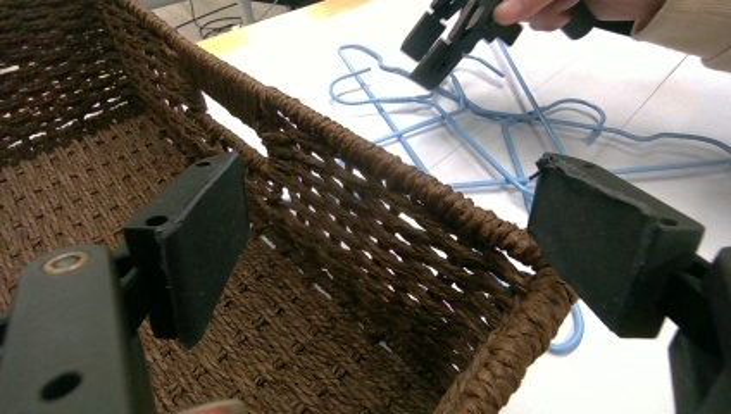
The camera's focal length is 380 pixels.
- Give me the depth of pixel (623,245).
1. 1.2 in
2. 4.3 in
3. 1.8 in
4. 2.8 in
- 4.
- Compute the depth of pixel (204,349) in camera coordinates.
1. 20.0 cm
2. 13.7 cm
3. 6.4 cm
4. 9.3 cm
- 1.
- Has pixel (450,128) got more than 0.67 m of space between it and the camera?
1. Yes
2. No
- 2.
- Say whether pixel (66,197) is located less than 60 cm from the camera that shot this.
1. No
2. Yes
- 2.
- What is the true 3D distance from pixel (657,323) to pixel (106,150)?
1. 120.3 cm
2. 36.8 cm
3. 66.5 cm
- 2.
